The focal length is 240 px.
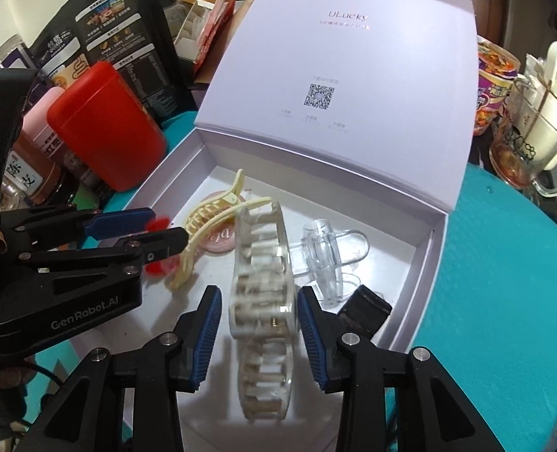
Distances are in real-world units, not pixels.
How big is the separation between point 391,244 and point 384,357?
0.123 meters

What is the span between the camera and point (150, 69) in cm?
22.9

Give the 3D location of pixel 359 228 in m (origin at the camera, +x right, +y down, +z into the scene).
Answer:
(0.065, 0.002, 0.188)

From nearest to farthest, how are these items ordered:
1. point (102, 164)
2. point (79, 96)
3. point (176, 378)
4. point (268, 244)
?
point (176, 378) < point (268, 244) < point (79, 96) < point (102, 164)

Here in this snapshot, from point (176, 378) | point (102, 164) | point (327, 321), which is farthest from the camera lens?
point (102, 164)

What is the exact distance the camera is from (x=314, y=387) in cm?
14.0

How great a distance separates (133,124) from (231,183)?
135 mm

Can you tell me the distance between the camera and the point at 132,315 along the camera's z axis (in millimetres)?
183

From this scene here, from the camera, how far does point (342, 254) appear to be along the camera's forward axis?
0.596ft

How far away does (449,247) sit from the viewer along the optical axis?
165 mm

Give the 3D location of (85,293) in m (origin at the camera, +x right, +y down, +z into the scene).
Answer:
(-0.070, 0.025, 0.066)

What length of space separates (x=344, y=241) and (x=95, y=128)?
265 mm

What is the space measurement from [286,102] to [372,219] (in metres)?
0.110

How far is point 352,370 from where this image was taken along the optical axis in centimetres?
6.4

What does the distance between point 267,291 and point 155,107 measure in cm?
30.0

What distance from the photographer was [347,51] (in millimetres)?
144

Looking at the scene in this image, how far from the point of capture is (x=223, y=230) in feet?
0.645

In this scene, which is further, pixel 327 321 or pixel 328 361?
pixel 327 321

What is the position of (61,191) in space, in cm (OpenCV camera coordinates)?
(-25.8, -4.3, 20.3)

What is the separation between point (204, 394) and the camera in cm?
14.6

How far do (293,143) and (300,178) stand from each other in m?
0.031

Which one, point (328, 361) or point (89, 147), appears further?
point (89, 147)
